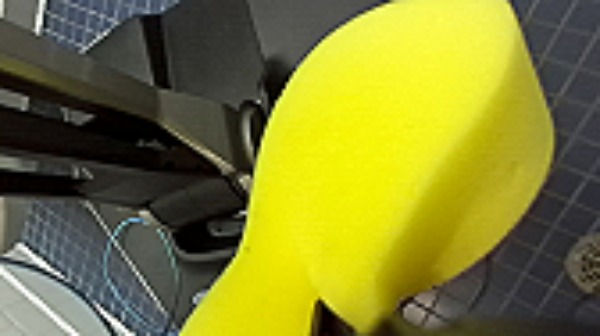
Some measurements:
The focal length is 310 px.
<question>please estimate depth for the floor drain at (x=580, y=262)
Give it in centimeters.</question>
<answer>That's 55 centimeters.</answer>
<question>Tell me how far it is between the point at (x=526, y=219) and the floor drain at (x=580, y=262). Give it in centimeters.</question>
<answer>About 11 centimeters apart.</answer>
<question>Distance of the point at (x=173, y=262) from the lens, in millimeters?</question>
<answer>About 481 millimeters.</answer>
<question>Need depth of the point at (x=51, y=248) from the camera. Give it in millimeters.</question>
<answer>Close to 1045 millimeters.</answer>
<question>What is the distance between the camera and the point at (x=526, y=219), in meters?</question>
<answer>About 0.56 meters.</answer>
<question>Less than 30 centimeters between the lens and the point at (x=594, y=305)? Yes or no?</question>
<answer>no</answer>
